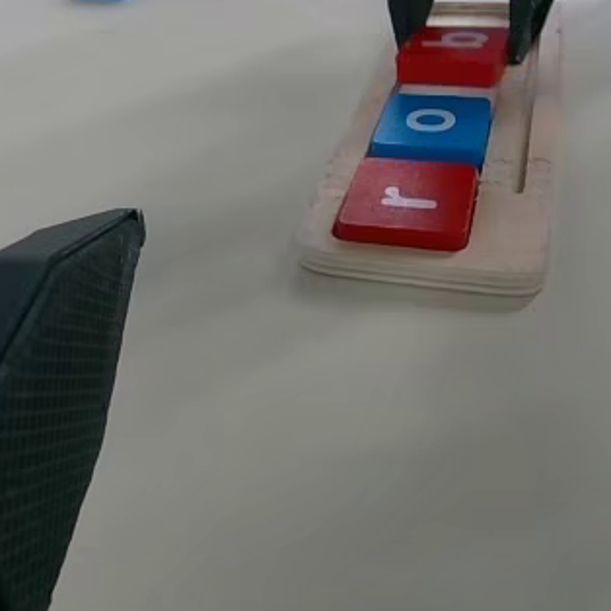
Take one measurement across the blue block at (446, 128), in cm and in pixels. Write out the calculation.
Actual size ≈ 2.9 cm
Edge pixels: (381, 122), (487, 133)
Size in pixels = √((487 - 381)² + (133 - 122)²) = 107 px
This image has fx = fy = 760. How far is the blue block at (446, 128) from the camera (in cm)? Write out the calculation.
Distance from the camera = focal length · actual size / size in pixels = 760 · 2.9 / 107 = 20.6 cm
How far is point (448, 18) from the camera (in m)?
0.260
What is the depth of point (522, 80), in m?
0.224
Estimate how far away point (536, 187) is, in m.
0.186
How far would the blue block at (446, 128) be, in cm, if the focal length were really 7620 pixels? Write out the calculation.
Distance from the camera = focal length · actual size / size in pixels = 7620 · 2.9 / 107 = 206.5 cm
